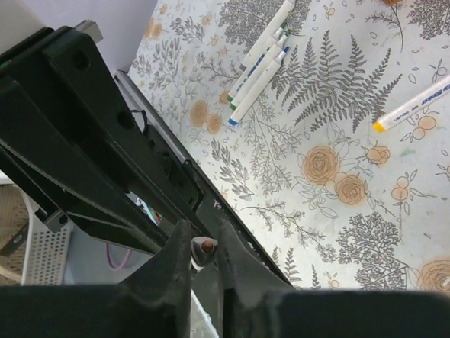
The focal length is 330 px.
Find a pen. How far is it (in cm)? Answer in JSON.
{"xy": [268, 72], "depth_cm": 38.3}
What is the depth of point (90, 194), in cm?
15.1
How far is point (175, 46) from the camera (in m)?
0.55
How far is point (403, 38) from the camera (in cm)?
28.4
